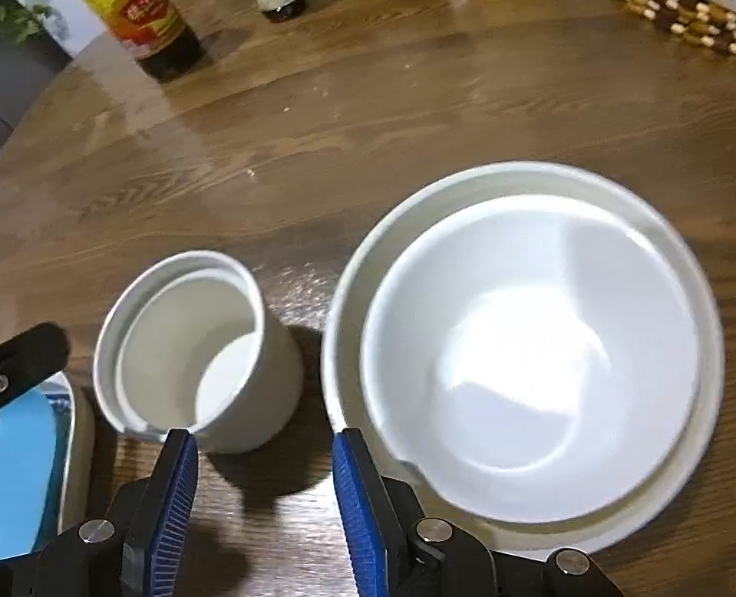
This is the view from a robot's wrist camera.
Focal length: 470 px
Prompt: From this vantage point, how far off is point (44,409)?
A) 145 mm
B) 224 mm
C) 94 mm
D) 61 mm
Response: B

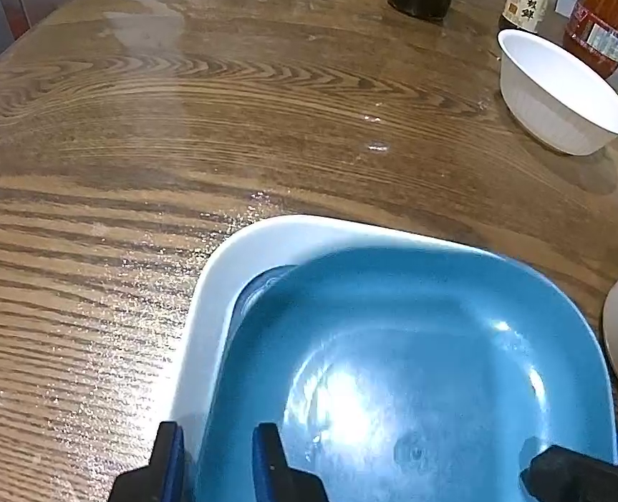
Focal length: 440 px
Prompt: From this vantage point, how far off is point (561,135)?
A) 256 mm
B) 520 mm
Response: A

